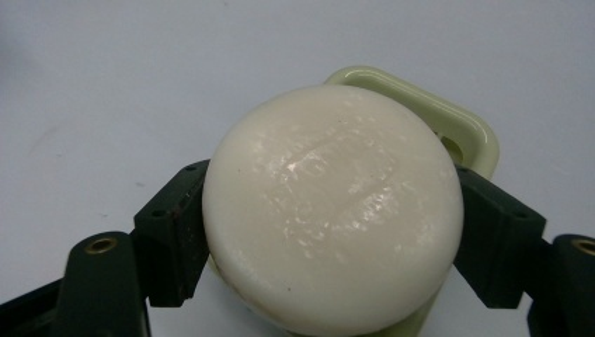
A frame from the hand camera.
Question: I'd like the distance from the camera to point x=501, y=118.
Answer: ~17.8 cm

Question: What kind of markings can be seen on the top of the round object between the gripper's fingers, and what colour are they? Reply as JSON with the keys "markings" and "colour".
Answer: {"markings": "small irregular flecks and patches", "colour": "white"}

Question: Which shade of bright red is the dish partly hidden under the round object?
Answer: The dish isn't red; it is pale green.

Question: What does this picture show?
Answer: A black gripper holds a smooth, round, off-white object that looks like a bar of soap, above a pale green dish on a plain light surface.

